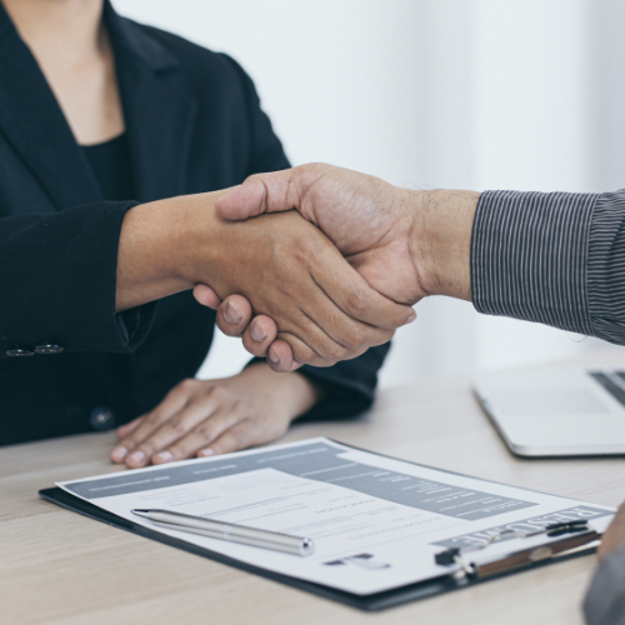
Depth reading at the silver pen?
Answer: ~68.6 cm
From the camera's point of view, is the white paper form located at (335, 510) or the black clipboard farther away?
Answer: The white paper form
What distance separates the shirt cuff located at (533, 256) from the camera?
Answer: ~89.7 cm
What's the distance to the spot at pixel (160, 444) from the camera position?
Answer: ~93.6 cm
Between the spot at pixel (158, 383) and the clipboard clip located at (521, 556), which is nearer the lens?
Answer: The clipboard clip located at (521, 556)
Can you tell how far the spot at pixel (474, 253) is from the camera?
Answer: ~92.8 cm
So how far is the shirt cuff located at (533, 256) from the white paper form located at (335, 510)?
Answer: ~29.2 cm
